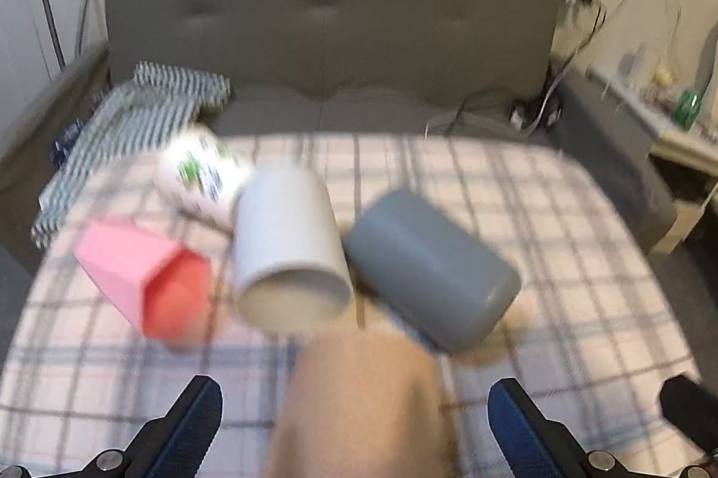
In an unmirrored copy of the camera image, which side of the printed white cup at (203,178) would the grey cup at (435,274) appear on: left or right?
a: right
b: left
a
In the camera view, does sliding the brown paper cup at (352,469) toward the printed white cup at (203,178) mean moving it left or right?
a: right
b: left
b
After a quarter turn clockwise of the image, which of the printed white cup at (203,178) or the brown paper cup at (352,469) lies closer to the left edge?
a: the printed white cup
b: the brown paper cup
b
